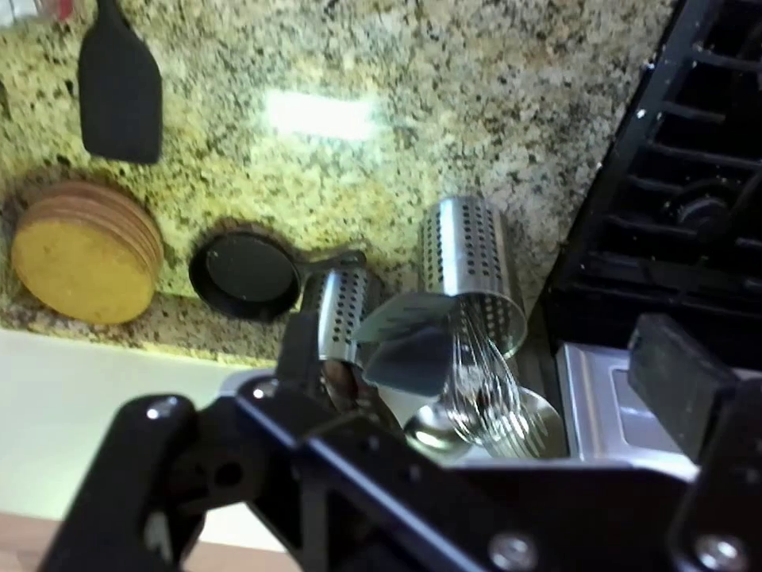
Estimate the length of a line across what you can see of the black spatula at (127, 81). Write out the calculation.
Actual size ≈ 9.6 cm
Endpoints: (78, 81), (161, 81)
Size in the image = 161 - 78 = 83 px
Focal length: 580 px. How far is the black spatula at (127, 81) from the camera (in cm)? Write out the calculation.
Distance from the camera = focal length × actual size / size in the image = 580 × 9.6 / 83 = 67.1 cm
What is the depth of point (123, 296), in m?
0.78
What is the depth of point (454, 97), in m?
0.66
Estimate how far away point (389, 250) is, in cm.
81.3
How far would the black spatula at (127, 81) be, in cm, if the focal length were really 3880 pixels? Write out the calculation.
Distance from the camera = focal length × actual size / size in the image = 3880 × 9.6 / 83 = 448.8 cm
